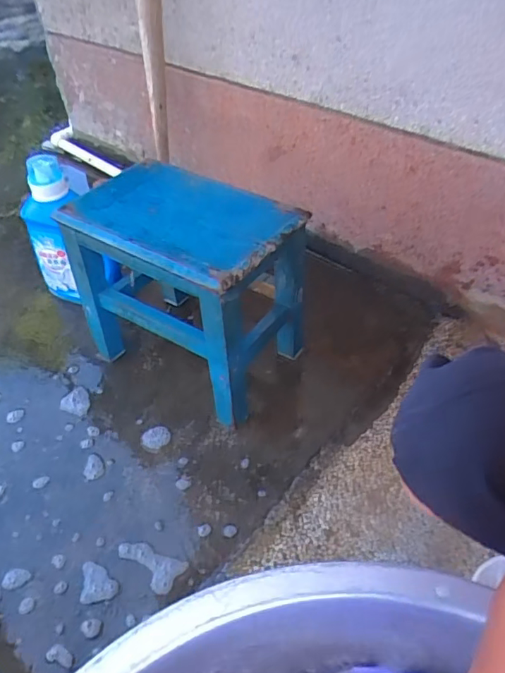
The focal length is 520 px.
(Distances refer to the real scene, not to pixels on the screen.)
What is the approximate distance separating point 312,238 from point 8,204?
2.620 feet

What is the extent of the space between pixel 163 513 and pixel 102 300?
338mm

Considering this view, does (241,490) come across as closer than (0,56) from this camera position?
Yes

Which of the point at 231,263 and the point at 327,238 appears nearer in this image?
the point at 231,263

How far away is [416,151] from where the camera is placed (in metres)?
0.82

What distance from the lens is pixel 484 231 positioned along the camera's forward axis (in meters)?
0.82

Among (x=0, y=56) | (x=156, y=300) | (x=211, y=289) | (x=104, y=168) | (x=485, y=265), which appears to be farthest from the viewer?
(x=0, y=56)

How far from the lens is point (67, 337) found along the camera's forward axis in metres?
0.98

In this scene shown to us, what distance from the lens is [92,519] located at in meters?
0.71

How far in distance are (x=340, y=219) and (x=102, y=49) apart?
734mm

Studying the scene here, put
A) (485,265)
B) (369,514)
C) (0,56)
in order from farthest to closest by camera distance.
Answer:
1. (0,56)
2. (485,265)
3. (369,514)

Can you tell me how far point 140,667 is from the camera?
16.01 inches

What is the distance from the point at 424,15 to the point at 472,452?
63.7 centimetres

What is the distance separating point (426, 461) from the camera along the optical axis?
323mm

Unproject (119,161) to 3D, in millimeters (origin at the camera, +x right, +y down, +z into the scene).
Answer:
(-384, -507, 1495)

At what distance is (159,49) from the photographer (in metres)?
1.05

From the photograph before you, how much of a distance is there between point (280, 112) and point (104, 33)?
1.783 feet

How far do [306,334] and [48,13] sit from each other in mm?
1082

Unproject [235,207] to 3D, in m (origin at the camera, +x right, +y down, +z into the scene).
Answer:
(-0.023, -0.176, 0.708)

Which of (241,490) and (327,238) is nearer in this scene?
(241,490)

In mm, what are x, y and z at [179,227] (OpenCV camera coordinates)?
(-97, -145, 686)

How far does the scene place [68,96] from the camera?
4.809ft

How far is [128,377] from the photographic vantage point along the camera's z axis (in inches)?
35.37
